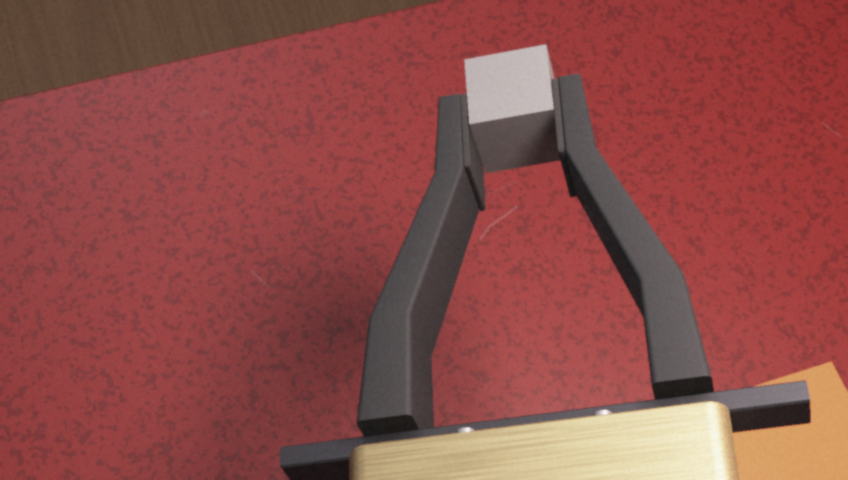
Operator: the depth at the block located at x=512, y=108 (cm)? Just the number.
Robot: 41.3
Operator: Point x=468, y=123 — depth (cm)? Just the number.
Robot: 41.6
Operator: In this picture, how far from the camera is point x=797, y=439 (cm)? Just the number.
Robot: 54.2
